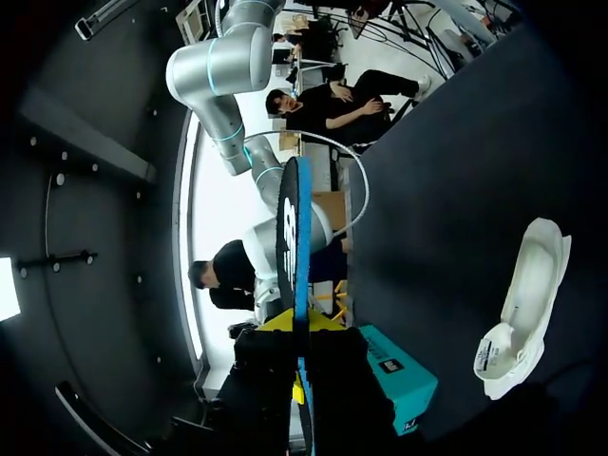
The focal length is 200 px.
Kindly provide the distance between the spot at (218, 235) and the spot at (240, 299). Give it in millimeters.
1435 mm
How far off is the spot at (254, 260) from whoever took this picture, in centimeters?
36.1 cm
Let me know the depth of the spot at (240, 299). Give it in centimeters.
199.8 cm
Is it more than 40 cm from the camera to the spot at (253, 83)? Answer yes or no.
no
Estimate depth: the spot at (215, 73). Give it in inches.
8.6 in
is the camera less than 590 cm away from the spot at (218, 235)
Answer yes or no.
yes
